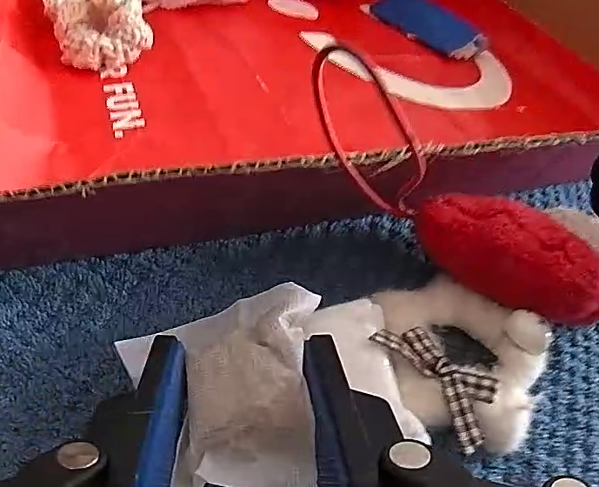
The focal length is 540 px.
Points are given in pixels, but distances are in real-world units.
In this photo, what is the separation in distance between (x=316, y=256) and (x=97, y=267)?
2.69 inches

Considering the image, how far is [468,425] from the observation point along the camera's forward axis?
132mm

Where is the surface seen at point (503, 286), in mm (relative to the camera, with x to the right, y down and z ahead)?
(63, 13, 156)

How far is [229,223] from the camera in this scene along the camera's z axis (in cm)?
15.4

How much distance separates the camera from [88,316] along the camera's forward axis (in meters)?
0.138

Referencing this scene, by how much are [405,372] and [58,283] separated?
0.099 m

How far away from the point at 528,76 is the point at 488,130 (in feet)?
0.305

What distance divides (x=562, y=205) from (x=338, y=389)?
0.176m

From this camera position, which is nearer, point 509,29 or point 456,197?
point 456,197

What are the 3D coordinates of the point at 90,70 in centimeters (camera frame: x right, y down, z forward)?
(-9.1, -7.6, 21.5)

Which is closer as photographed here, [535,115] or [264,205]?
[264,205]

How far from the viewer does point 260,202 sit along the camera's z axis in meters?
0.147

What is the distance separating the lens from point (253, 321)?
0.431 feet

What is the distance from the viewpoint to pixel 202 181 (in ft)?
0.424

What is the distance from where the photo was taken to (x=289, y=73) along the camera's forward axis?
0.792 ft

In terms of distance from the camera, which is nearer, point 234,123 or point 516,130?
point 234,123

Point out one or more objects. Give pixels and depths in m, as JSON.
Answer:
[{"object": "cardboard tray", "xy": [245, 200], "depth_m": 0.145}, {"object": "red pouch", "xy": [515, 256], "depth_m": 0.151}, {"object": "white packet", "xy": [249, 405], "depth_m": 0.116}]

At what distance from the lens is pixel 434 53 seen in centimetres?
30.3
